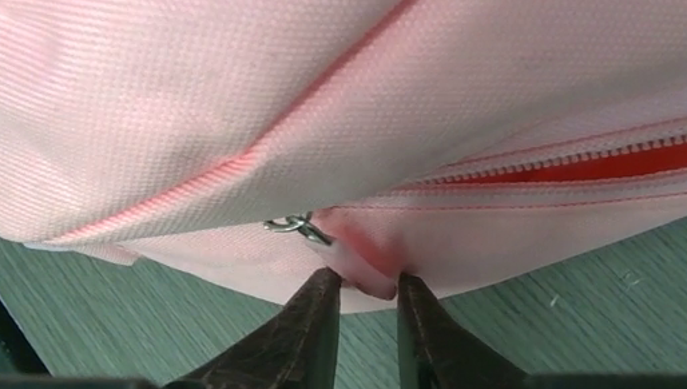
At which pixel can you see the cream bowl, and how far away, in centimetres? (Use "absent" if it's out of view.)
absent

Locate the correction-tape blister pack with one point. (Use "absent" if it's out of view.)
absent

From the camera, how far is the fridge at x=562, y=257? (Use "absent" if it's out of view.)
absent

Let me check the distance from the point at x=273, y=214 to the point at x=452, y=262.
Best guess: 6.9cm.

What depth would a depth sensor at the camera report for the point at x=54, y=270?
Depth: 24.7cm.

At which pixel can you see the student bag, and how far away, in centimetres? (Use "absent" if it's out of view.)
x=209, y=59, 6.8cm

